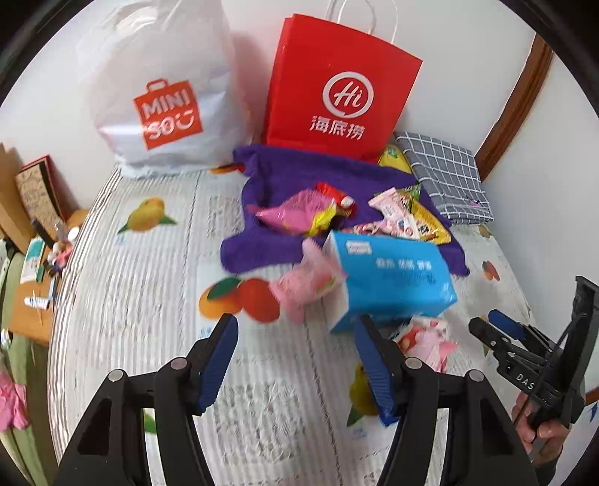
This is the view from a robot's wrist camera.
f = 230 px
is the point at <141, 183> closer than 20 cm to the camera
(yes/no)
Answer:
no
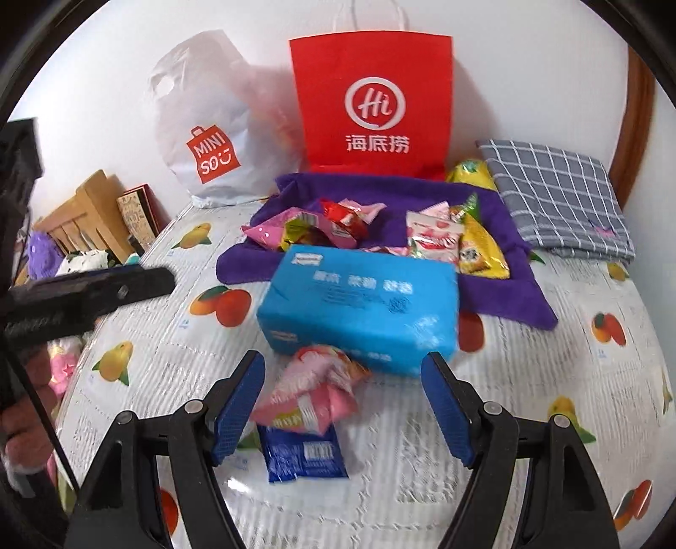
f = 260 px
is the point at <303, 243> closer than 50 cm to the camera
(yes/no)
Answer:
yes
